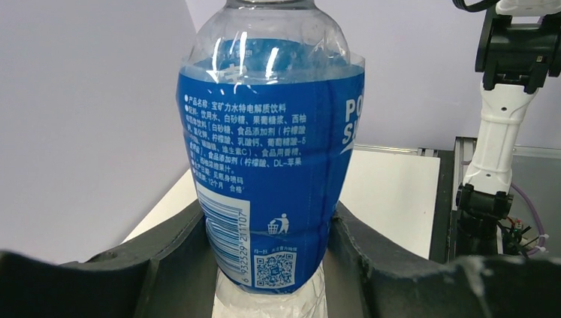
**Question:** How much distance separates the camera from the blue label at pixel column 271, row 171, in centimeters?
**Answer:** I'd say 8.6 centimeters.

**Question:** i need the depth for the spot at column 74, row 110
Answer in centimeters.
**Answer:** It's roughly 68.3 centimeters from the lens.

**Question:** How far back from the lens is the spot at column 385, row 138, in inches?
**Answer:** I'd estimate 37.2 inches.

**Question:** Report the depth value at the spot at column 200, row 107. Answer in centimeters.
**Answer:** Looks like 8.3 centimeters.

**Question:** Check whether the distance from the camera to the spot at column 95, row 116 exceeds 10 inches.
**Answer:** Yes

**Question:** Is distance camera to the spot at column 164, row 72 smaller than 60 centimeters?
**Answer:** No

